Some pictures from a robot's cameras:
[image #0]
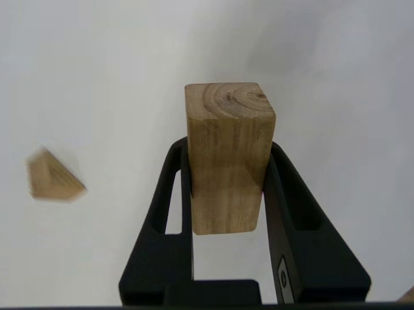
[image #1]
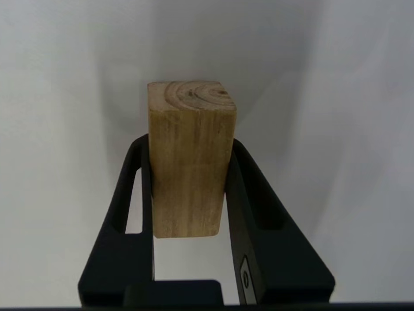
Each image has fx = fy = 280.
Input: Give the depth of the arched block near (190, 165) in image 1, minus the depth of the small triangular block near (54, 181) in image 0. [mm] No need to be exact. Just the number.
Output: -129
